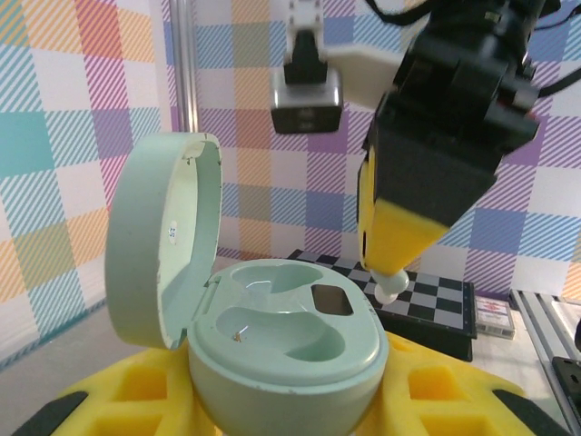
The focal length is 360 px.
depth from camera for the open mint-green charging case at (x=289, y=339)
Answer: Depth: 79 millimetres.
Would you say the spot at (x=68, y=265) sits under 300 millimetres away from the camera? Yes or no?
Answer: no
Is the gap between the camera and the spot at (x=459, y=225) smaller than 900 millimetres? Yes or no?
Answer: yes
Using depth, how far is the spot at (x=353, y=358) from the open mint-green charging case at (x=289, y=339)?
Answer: approx 16 millimetres
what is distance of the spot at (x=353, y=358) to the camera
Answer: Depth: 68 millimetres.
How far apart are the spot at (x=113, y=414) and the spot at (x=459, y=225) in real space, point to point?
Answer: Around 758 millimetres.
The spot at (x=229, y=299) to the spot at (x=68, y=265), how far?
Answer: It comes to 638 millimetres.
